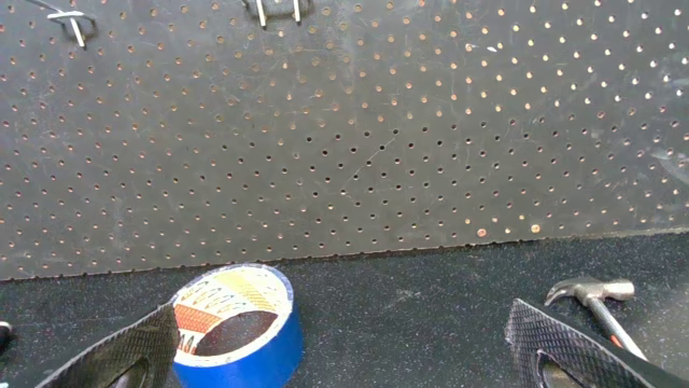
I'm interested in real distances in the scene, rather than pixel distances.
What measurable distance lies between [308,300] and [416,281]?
9.6cm

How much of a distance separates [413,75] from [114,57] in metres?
0.252

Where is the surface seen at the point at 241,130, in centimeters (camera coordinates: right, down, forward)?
(-8.9, -5.9, 31.2)

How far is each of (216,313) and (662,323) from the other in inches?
13.22

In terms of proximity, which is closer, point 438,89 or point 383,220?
point 438,89

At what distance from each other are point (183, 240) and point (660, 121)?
1.469 feet

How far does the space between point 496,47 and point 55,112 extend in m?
0.386

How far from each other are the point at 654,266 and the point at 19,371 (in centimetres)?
52.4

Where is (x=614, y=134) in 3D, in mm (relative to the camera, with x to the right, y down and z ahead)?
(238, -55, 306)

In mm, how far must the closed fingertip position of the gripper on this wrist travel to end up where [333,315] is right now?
201

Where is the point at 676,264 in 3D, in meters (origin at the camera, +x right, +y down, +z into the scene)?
(0.288, 0.058, 0.302)

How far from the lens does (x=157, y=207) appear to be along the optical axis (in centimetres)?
33.8

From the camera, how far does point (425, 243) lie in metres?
0.342

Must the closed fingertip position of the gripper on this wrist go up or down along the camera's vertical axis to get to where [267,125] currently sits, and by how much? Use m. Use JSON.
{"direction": "up", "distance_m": 0.094}

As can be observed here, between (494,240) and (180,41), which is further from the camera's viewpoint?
(494,240)

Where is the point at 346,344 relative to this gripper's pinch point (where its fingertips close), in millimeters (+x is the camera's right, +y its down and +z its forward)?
(3, 80, 165)

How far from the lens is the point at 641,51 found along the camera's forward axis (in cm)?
28.6

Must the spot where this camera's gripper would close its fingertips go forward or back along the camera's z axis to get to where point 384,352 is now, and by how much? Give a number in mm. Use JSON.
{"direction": "forward", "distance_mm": 155}

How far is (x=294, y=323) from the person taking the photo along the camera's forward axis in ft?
0.808

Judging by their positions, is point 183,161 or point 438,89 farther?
point 183,161

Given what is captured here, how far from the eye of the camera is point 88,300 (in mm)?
332

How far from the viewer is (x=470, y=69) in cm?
29.2

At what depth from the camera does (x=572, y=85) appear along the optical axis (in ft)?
0.966

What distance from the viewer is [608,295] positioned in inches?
10.56

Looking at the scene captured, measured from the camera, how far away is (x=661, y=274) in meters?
0.294
